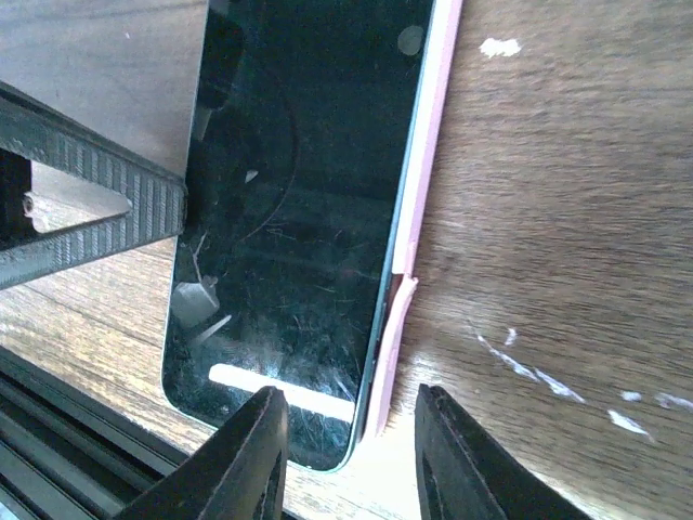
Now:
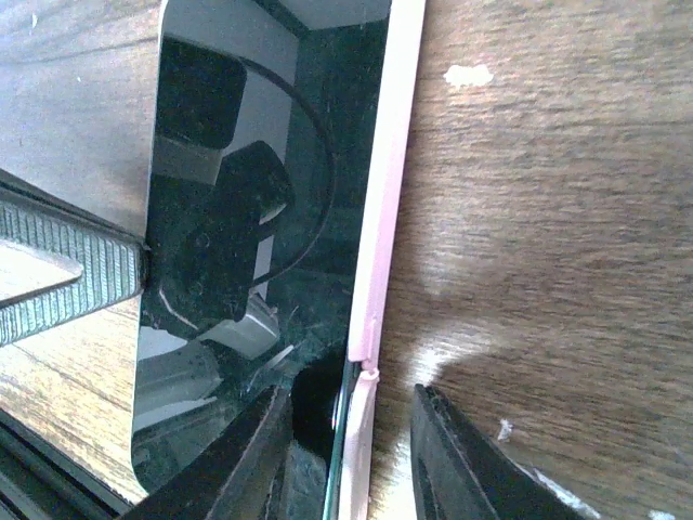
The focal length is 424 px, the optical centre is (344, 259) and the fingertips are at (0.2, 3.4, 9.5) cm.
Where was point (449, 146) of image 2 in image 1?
[480, 105]
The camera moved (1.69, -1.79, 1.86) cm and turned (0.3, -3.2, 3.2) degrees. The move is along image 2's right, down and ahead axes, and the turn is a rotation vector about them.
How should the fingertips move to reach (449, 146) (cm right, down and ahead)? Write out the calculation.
Match in image 1: (480, 105)
Lens distortion: small
Corrected for the turn = (480, 105) rotated by (-0.3, 3.2, -3.2) degrees = (497, 96)
Disparity in y = 96 - 146 = -50 px
Pixels from centre = 96 - 259 = -163 px
Depth = (focal length * move down - pixels from centre * move ahead) / disparity = (424 * (-1.79) - (-163) * 1.86) / (-50) = (-758.96 - (-303.18)) / (-50) = -455.78 / (-50) = 9.1 cm
Right of the camera = (x - centre x) * depth / focal length = (449 - 344) * 9.1 / 424 = 2.3 cm
Down from the camera = (y - centre y) * depth / focal length = (146 - 259) * 9.1 / 424 = -2.4 cm
Offset = (right, down, depth) - fingertips = (2.3, -2.4, 9.1) - (0.2, 3.4, 9.5) = (2.1, -5.8, -0.4) cm
Would the fingertips close on that exact spot? no
